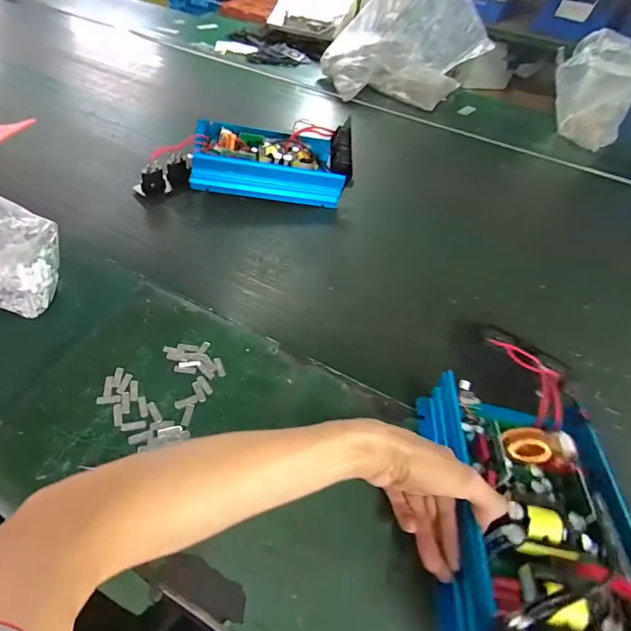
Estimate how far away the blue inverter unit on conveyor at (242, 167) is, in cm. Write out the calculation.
Edge pixels: (141, 171), (352, 170)
Actual span ~ 38.6 cm
Span in the image = sqrt((352 - 141)**2 + (171 - 170)**2) = 211 px
Focal length ~ 440 px
Depth = focal length * actual span / span in the image = 440 * 38.6 / 211 = 80.5 cm
